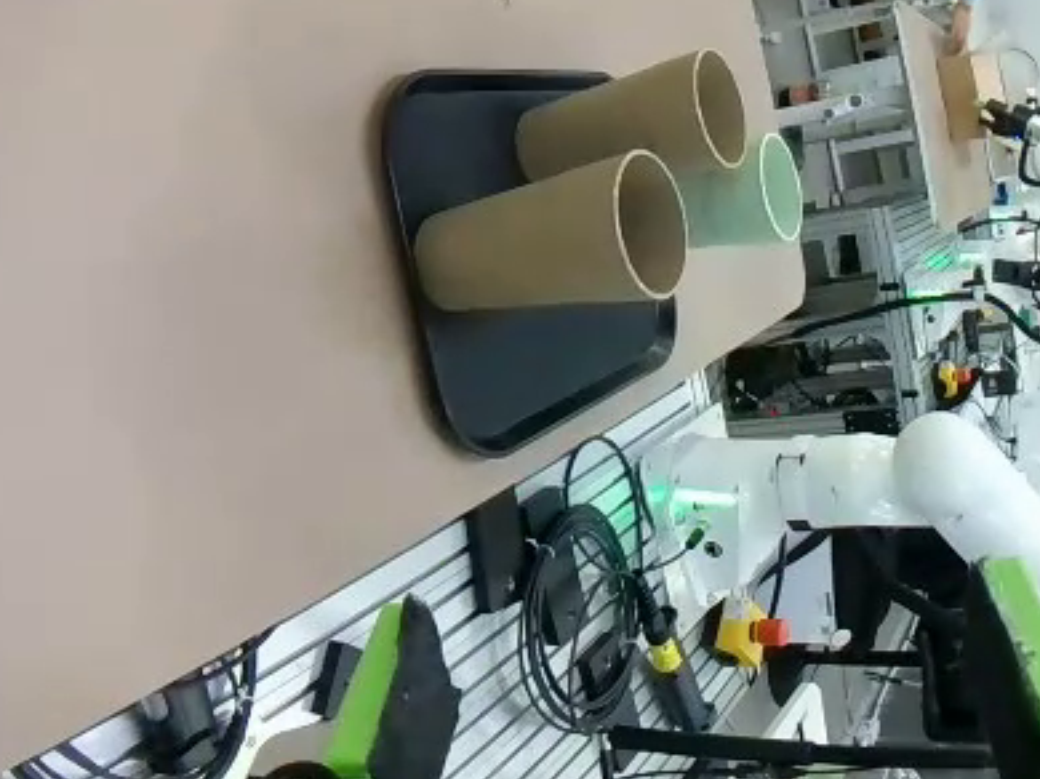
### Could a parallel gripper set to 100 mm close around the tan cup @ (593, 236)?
yes

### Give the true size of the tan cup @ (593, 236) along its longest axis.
Estimated 169 mm.

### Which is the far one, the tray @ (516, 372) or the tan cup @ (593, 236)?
The tray is further away.

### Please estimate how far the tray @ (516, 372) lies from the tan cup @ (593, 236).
Around 196 mm.

